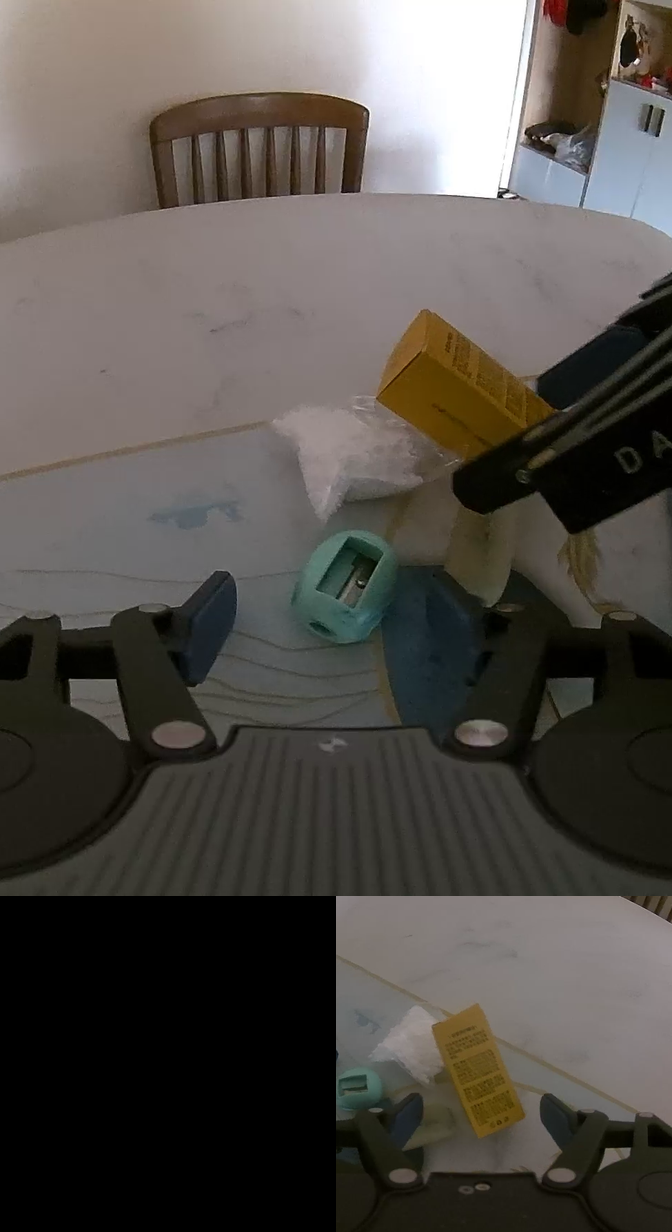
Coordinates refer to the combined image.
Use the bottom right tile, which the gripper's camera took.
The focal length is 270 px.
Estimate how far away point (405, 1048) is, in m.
0.180
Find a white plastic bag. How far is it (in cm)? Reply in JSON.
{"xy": [413, 1044], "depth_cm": 18.0}
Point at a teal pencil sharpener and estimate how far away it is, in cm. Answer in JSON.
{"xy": [357, 1088], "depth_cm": 16.8}
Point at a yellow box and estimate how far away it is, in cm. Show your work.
Pixel: (478, 1075)
Edges: (453, 1014), (503, 1128)
Size in the image = √((503 − 453)² + (1128 − 1014)²) = 124 px
Actual size ≈ 7.0 cm
Depth = focal length × actual size ÷ size in the image = 270 × 7.0 ÷ 124 = 15.2 cm
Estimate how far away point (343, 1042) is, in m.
0.206
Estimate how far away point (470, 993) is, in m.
0.230
